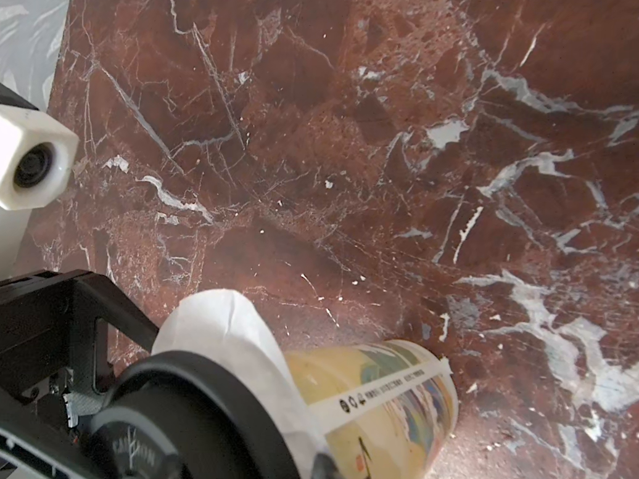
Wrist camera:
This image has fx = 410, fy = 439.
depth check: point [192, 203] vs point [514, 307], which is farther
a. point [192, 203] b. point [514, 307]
a
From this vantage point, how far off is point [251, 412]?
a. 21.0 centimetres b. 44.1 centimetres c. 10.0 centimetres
c
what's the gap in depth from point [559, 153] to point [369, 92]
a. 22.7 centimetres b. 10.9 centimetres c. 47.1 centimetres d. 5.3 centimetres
d
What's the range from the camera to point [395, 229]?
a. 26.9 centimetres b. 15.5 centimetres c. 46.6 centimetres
a
